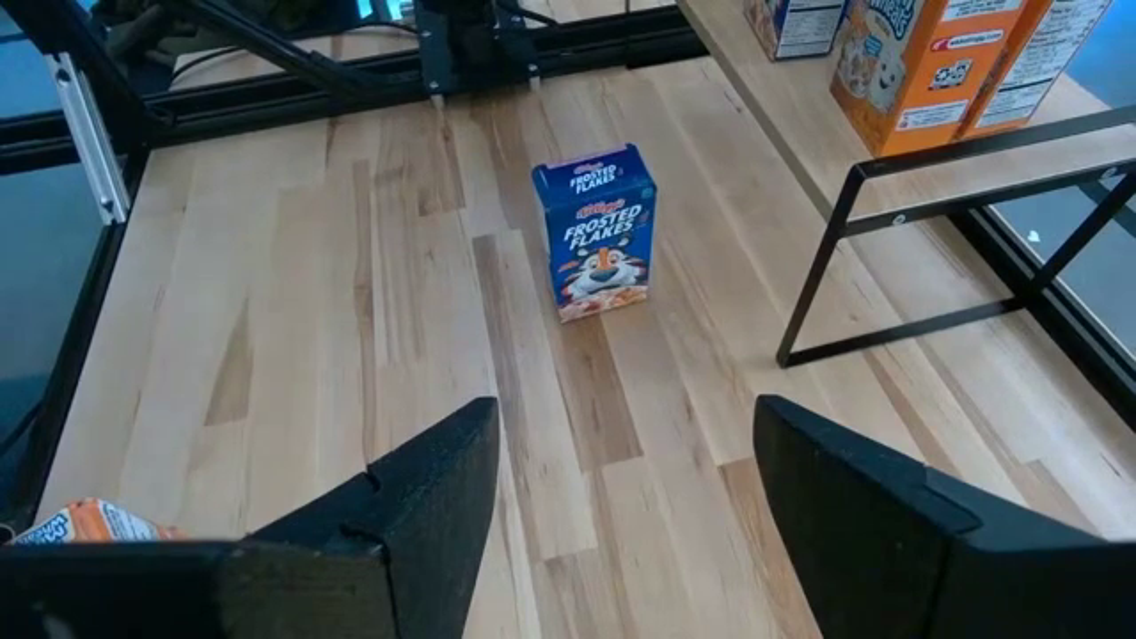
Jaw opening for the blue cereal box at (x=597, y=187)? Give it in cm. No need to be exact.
about 7 centimetres
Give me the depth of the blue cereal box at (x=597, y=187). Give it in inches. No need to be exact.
about 14 inches
